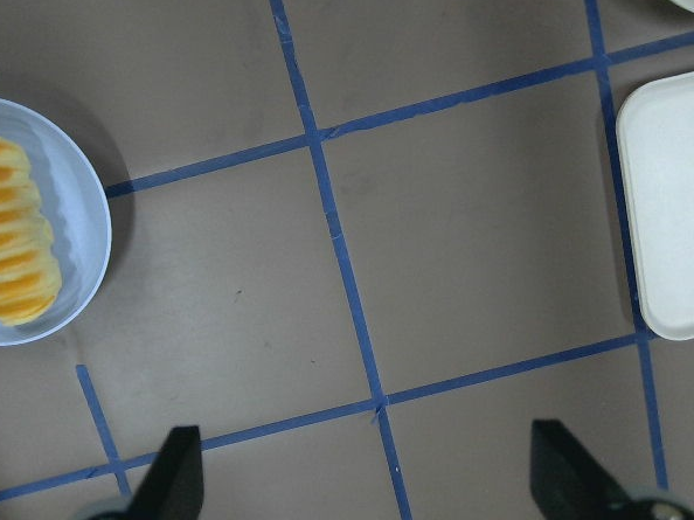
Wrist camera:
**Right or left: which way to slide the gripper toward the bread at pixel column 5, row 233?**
left

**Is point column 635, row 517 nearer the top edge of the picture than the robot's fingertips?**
no

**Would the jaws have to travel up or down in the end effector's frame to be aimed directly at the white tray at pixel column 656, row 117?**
up

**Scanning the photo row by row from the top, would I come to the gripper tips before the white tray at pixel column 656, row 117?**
no

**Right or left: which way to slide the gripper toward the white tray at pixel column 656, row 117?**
right

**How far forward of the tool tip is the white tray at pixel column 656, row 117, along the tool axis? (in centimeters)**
30.1

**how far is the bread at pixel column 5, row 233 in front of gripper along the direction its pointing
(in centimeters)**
25.7

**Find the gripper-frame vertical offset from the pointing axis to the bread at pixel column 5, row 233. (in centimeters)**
3.4 up

